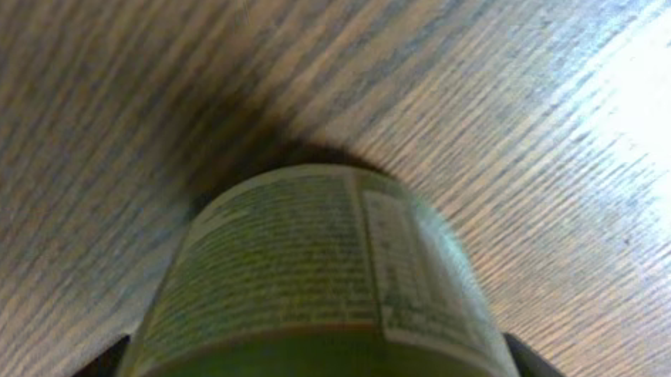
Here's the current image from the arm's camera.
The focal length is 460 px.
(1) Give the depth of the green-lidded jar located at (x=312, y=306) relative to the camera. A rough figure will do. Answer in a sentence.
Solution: The estimated depth of the green-lidded jar located at (x=312, y=306) from the camera is 6 centimetres.
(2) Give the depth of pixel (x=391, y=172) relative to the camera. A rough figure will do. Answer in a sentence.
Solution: The estimated depth of pixel (x=391, y=172) from the camera is 10 centimetres.
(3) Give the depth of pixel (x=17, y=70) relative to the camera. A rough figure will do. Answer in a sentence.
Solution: The estimated depth of pixel (x=17, y=70) from the camera is 9 centimetres.
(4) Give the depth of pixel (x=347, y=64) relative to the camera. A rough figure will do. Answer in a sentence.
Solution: The estimated depth of pixel (x=347, y=64) from the camera is 9 centimetres.
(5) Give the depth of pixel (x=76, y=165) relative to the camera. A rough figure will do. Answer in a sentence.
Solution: The estimated depth of pixel (x=76, y=165) from the camera is 10 centimetres.
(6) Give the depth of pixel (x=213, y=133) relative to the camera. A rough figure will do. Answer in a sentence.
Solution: The estimated depth of pixel (x=213, y=133) from the camera is 9 centimetres.
